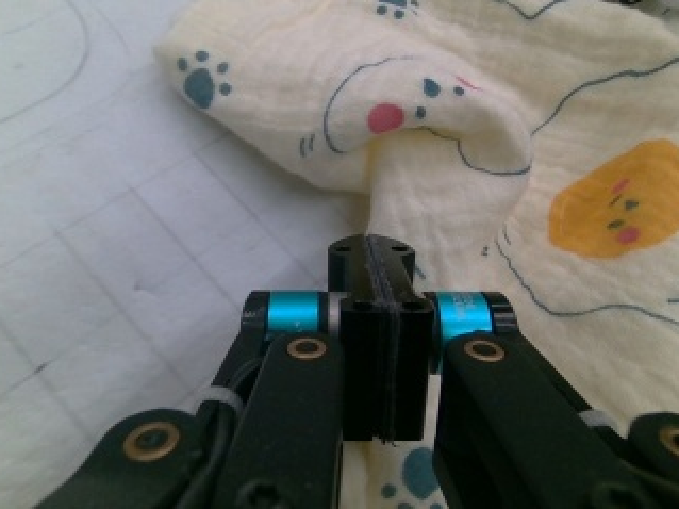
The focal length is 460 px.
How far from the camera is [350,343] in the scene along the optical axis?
7.7cm

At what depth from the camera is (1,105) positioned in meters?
0.11

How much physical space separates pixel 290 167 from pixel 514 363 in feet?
0.24

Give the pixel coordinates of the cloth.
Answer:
(560,126)

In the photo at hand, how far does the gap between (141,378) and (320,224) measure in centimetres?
5.8

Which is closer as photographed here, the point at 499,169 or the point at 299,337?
the point at 299,337

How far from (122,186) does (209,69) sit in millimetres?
36

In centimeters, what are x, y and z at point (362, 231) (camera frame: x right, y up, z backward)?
(0.6, 0.6, -11.3)

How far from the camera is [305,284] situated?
0.379 ft

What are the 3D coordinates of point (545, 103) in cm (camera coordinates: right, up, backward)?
(7.5, 5.5, -17.1)

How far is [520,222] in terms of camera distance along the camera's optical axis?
0.460ft

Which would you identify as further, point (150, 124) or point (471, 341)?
point (150, 124)

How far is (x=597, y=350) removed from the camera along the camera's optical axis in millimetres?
120

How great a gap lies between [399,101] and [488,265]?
0.05 m

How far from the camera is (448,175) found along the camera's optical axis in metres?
0.12

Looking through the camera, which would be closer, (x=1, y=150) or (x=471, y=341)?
(x=471, y=341)

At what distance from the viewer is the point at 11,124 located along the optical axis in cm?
11.1

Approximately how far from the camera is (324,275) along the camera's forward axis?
0.383 ft
